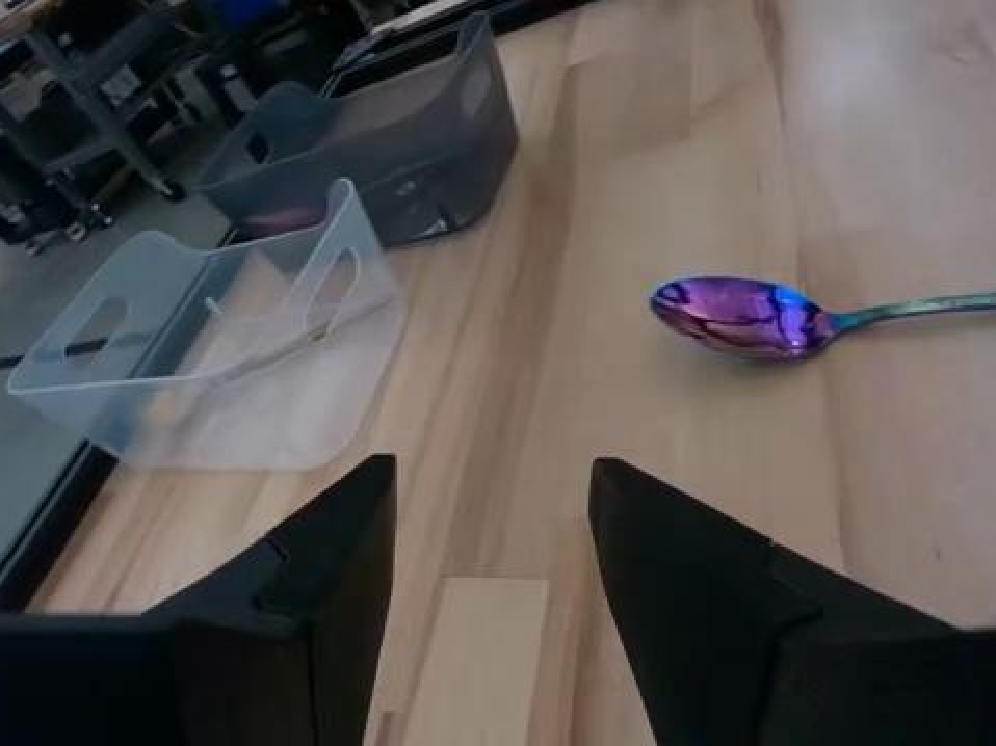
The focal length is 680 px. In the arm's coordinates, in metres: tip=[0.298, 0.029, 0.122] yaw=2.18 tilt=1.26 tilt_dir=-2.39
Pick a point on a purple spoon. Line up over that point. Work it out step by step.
Purple spoon: at (743, 316)
Going straight down, the gripper lands: below the image
Gap right in the image ≈ 0.070 m
Gap up in the image ≈ 0.138 m
Image right, in the arm's axes = (cos(yaw), sin(yaw)) = (cos(2.18), sin(2.18)) = (-0.572, 0.820)
Image up, in the arm's axes = (-sin(yaw), cos(yaw)) = (-0.820, -0.572)
Move = gap right * image right + gap up * image up = 0.070 * (-0.572, 0.820) + 0.138 * (-0.820, -0.572) = (-0.153, -0.022) m
New position = tip + move = (0.298, 0.029) + (-0.153, -0.022) = (0.145, 0.007) m
Distance to move = sqrt((-0.153)^2 + (-0.022)^2) = 0.155 m
Lined up before the move (within 0.02 m)? 0.155 >= 0.02, so no
